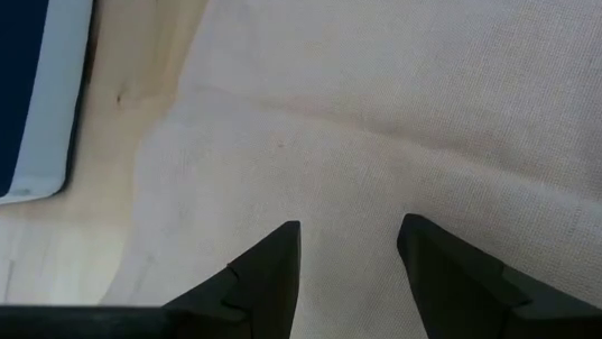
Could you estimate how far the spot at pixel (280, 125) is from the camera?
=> 13.7 centimeters
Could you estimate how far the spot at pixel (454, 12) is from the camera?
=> 10.9 centimeters
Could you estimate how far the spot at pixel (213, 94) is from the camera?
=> 15.9 centimeters
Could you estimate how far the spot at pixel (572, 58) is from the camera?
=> 9.1 centimeters
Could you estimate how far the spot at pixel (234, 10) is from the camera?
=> 15.8 centimeters
